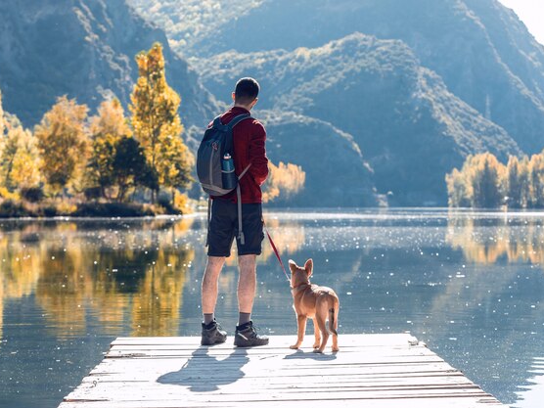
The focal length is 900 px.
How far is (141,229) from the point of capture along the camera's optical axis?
59.9 m

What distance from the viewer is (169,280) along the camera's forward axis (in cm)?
2626

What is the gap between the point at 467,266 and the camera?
33105 mm

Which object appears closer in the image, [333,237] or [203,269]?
[203,269]

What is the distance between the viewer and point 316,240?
5101 cm

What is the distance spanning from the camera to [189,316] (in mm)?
18493

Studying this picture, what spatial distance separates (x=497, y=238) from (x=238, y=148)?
45954mm

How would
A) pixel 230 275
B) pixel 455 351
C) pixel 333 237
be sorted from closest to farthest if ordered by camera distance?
pixel 455 351, pixel 230 275, pixel 333 237

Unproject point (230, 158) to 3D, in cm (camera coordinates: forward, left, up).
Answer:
(1061, 49, 54)

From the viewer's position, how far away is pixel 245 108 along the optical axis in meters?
11.0

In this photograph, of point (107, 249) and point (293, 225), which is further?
point (293, 225)

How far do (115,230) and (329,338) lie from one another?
4740 cm

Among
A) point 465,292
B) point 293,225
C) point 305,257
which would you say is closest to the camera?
point 465,292

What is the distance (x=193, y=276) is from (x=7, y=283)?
19.0 feet

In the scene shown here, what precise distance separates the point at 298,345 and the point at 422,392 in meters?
2.62

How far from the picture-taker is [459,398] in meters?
7.92

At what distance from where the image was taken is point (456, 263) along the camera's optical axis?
34.6 m

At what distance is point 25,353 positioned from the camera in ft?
45.6

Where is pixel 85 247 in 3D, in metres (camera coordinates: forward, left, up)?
(39.76, 8.27, -1.91)

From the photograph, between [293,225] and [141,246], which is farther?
[293,225]

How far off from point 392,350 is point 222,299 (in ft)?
40.2

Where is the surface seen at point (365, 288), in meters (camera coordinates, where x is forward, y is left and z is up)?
(24.99, -2.59, -2.34)

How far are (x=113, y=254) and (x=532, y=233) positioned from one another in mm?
35922
